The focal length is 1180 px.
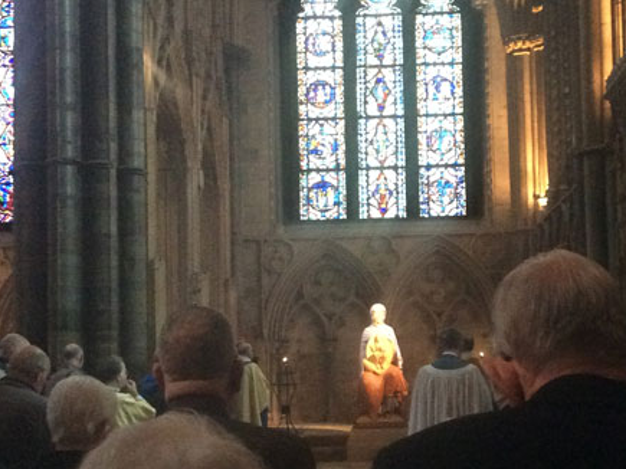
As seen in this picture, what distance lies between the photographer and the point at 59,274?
477 inches

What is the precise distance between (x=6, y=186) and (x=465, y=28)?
33.4ft

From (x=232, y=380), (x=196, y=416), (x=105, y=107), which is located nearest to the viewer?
(x=196, y=416)

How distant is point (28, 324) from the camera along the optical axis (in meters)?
12.3

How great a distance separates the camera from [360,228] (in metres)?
22.8

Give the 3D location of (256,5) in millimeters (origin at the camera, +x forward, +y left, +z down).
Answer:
(23287, 1076, -4452)

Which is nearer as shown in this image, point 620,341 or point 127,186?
point 620,341

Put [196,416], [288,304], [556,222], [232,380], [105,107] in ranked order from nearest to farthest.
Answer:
[196,416] < [232,380] < [105,107] < [556,222] < [288,304]

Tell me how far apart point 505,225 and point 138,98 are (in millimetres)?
10831

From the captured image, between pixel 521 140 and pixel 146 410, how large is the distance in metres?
16.1

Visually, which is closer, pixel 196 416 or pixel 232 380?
pixel 196 416

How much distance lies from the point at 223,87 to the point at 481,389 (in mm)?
14435

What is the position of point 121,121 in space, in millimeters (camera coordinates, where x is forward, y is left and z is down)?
(12731, 2014, -1189)

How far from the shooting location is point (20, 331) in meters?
12.4

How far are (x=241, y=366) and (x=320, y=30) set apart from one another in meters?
21.3

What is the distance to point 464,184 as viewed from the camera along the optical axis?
2295 centimetres

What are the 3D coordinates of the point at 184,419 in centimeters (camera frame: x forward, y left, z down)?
(150, 16, 23)

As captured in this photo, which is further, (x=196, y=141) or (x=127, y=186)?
(x=196, y=141)

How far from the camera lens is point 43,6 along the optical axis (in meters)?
12.5

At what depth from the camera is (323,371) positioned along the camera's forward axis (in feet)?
73.8

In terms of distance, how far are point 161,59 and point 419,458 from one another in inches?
614

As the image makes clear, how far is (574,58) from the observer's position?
13622 millimetres

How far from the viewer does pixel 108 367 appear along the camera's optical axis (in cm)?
862
